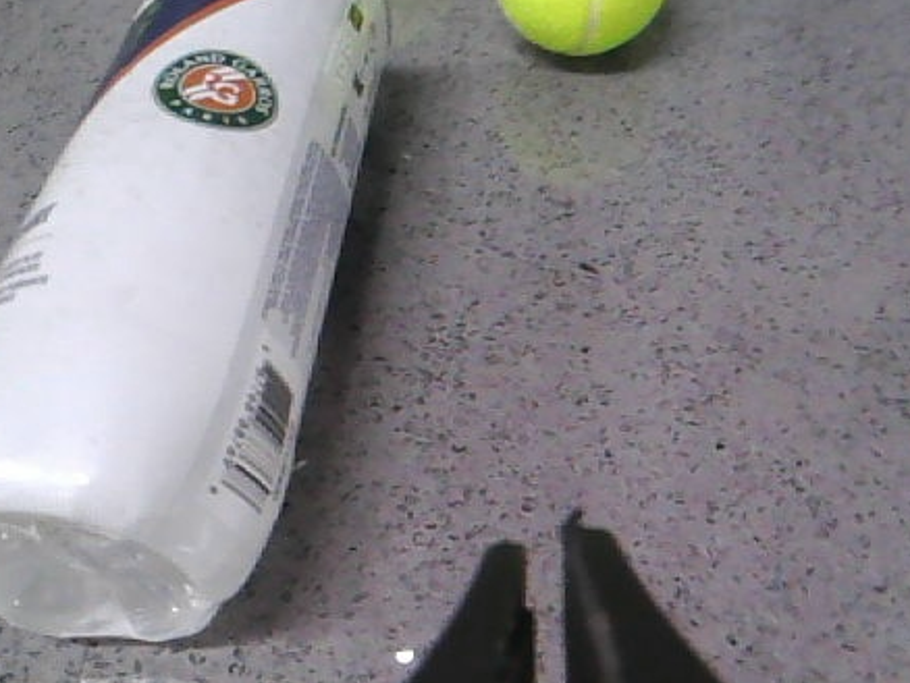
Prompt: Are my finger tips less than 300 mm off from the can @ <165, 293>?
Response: Yep

